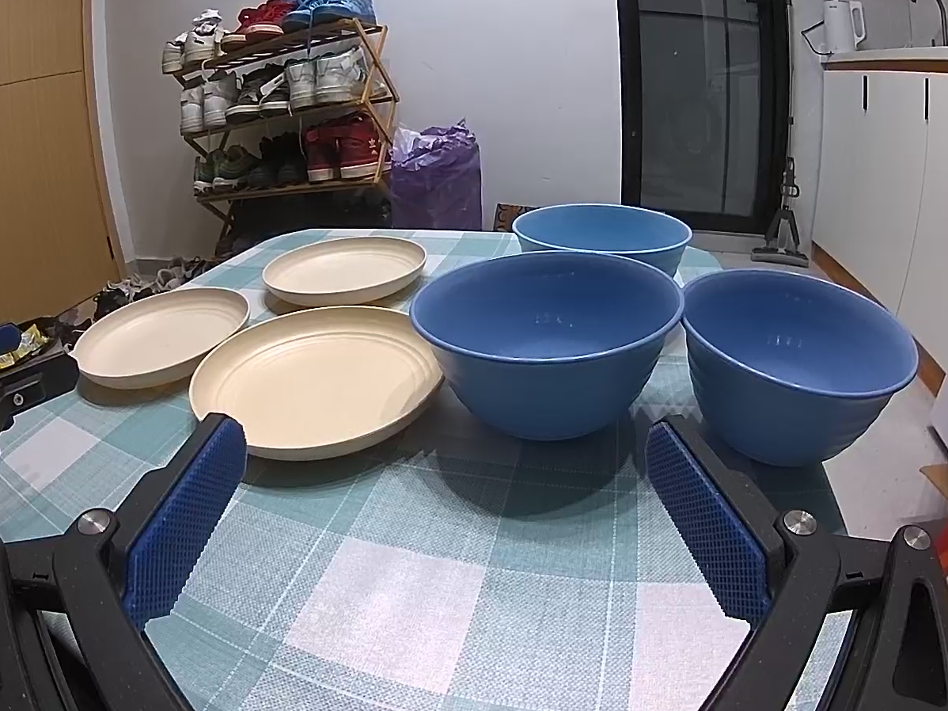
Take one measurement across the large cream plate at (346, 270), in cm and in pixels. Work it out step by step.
Physical span ≈ 19.6 cm
Opposite edges: (262, 277), (423, 265)
Span in pixels = √((423 − 262)² + (277 − 265)²) = 161 px
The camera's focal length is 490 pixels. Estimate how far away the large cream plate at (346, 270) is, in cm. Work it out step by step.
Distance = focal length × physical span ÷ span in pixels = 490 × 19.6 ÷ 161 = 59.7 cm
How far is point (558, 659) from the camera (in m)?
0.155
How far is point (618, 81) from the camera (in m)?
1.198
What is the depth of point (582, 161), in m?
1.318
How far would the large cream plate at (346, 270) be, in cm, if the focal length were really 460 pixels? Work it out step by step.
Distance = focal length × physical span ÷ span in pixels = 460 × 19.6 ÷ 161 = 56.0 cm
